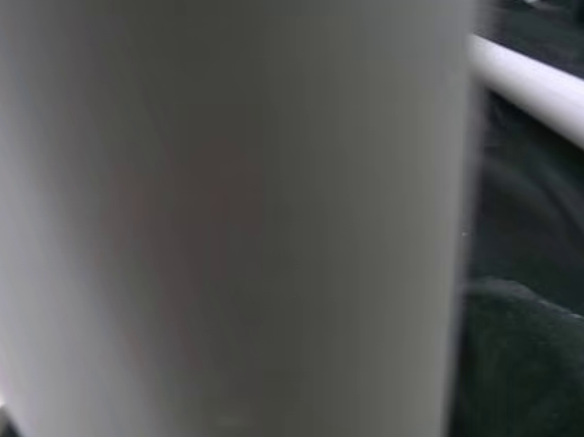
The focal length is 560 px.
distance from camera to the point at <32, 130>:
48 millimeters.
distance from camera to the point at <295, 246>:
49 millimeters.
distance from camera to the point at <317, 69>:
48 millimeters.
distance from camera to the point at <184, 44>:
44 millimeters.
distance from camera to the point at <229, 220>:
47 millimeters.
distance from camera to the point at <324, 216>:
50 millimeters.
